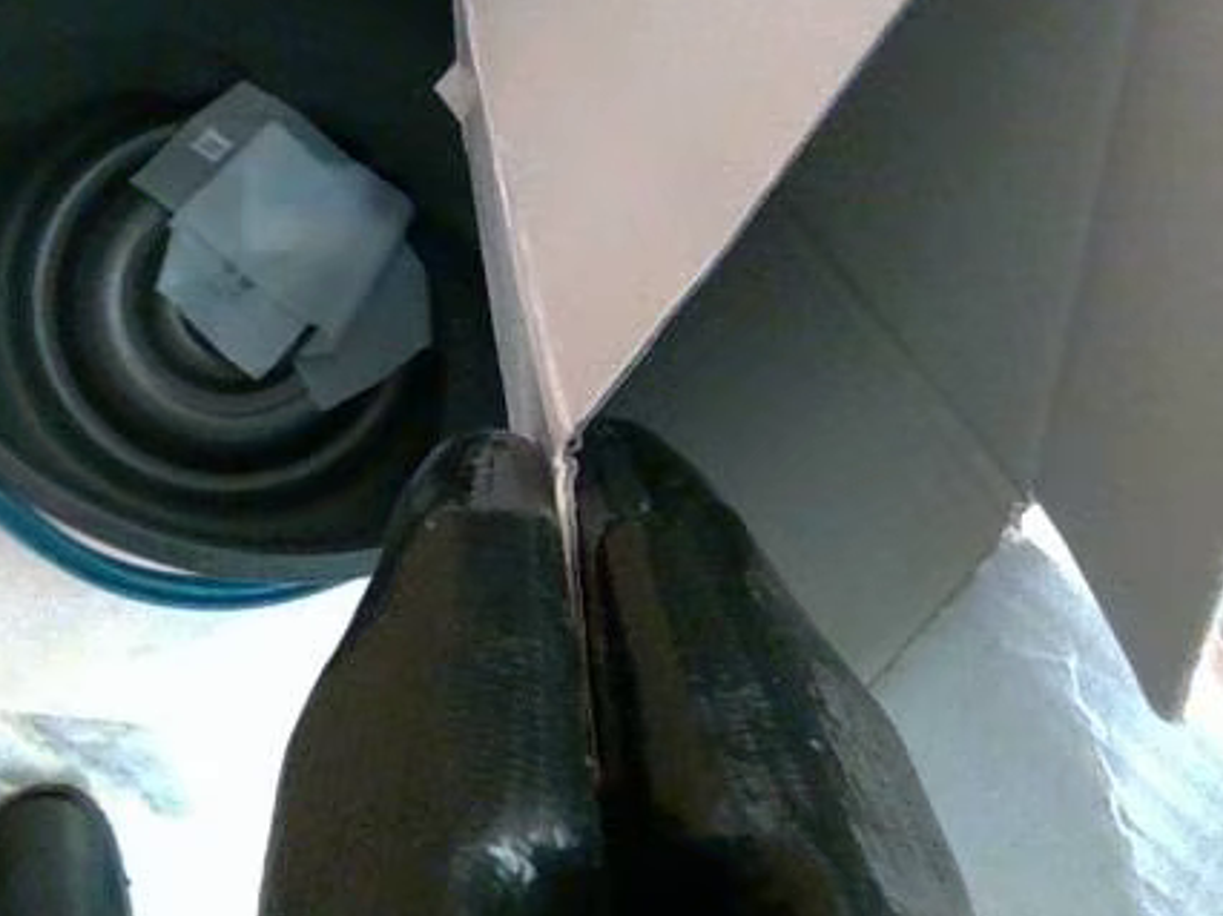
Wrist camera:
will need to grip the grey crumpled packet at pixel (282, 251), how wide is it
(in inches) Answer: approximately 6.8 inches
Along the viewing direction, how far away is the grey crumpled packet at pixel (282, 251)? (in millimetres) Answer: approximately 638 millimetres
